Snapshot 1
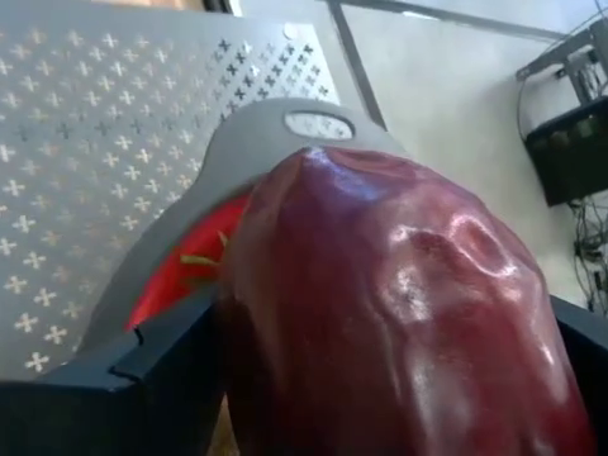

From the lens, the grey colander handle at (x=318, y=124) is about 6.7 inches away.
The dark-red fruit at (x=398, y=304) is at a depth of 2.4 inches.
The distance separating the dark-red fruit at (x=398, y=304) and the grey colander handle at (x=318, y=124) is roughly 4.9 inches.
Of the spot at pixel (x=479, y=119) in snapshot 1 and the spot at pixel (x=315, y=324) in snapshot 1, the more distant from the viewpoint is the spot at pixel (x=479, y=119) in snapshot 1.
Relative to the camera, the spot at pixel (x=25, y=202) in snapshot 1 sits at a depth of 7.2 inches.
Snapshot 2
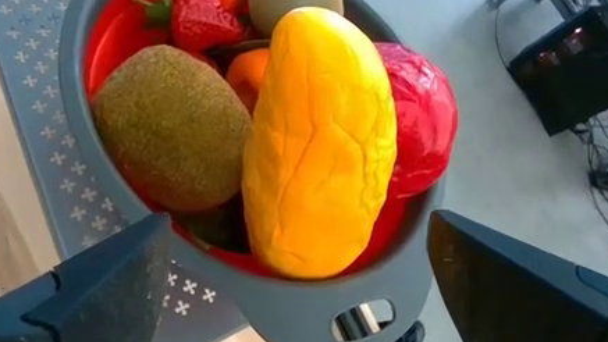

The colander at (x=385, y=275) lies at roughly 7.9 inches from the camera.
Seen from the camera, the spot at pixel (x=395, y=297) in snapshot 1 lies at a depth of 2.4 inches.
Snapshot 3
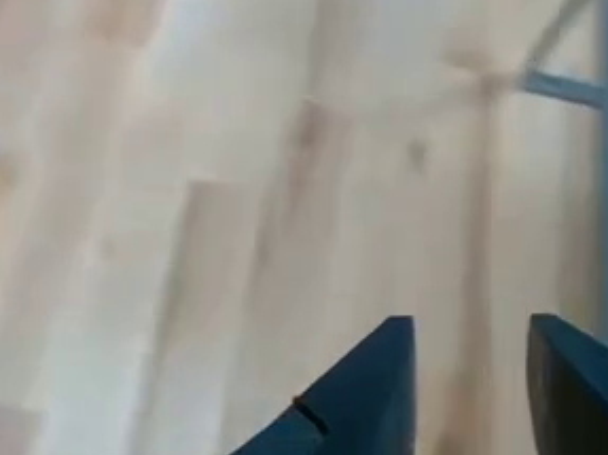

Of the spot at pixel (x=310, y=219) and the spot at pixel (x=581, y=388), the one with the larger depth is the spot at pixel (x=310, y=219).
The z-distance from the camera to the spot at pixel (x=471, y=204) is 16.1 inches.
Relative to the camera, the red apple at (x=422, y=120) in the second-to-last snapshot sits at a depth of 7.8 inches.
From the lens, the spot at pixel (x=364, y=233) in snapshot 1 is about 2.6 inches away.
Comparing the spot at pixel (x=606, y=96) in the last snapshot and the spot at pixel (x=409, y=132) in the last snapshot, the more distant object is the spot at pixel (x=409, y=132) in the last snapshot.
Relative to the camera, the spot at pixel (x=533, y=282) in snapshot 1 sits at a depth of 2.6 inches.
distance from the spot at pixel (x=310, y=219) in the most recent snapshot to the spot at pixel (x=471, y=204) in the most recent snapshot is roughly 3.8 inches
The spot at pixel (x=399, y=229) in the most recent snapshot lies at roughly 15.8 inches from the camera.
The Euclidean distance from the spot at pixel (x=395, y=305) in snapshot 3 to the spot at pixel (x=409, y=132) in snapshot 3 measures 4.4 inches.
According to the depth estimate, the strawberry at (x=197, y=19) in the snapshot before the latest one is 8.5 inches from the camera.
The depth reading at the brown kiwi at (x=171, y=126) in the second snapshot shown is 6.6 inches.
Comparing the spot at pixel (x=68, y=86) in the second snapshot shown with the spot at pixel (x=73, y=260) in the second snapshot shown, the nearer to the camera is the spot at pixel (x=73, y=260) in the second snapshot shown.
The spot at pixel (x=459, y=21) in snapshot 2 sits 94.5 inches from the camera.
